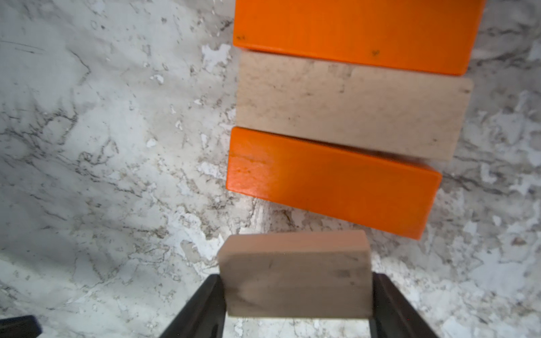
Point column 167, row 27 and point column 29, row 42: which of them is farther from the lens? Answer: point column 29, row 42
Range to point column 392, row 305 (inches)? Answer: 2.7
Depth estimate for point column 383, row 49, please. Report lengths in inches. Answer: 3.1
